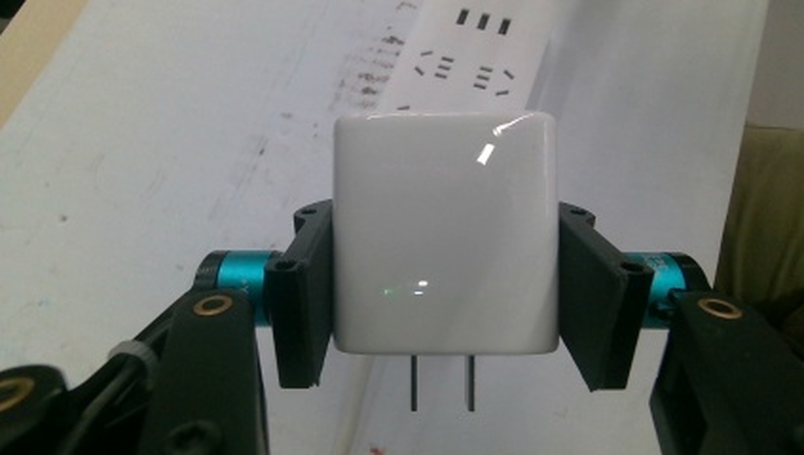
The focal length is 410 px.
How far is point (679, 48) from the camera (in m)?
0.277
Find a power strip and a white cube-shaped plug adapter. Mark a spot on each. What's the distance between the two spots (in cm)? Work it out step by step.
Power strip: at (471, 59), depth ≈ 25.7 cm
White cube-shaped plug adapter: at (444, 203), depth ≈ 8.0 cm
Difference in the image plane ≈ 10.7 cm
Depth difference = 25.7 − 8.0 = 17.7 cm
Straight-line distance = √(difference in the image plane² + depth difference²) = √(10.7² + 17.7²) = 20.7 cm
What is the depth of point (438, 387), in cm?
23.2
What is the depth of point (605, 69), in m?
0.278
